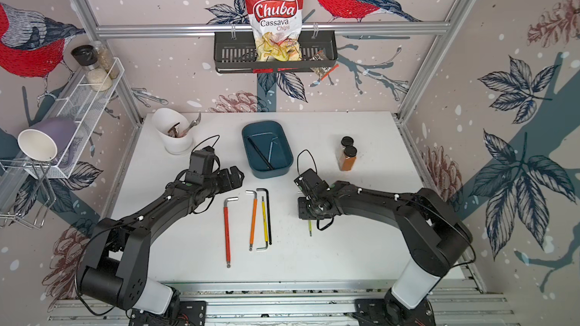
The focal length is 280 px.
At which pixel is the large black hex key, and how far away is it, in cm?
(269, 221), 92.2 cm
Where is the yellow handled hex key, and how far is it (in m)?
(263, 204), 0.963 m
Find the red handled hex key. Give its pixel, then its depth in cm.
(225, 207), 95.7 cm
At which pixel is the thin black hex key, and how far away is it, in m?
(268, 165), 1.062 m
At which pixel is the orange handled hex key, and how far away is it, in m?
(254, 216), 0.934 m
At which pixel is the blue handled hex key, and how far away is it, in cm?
(269, 153), 109.9 cm
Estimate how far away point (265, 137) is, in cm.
116.0
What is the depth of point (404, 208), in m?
0.497
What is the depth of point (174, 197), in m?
0.606
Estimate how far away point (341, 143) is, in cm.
102.2
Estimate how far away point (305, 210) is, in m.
0.849
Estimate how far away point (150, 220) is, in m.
0.508
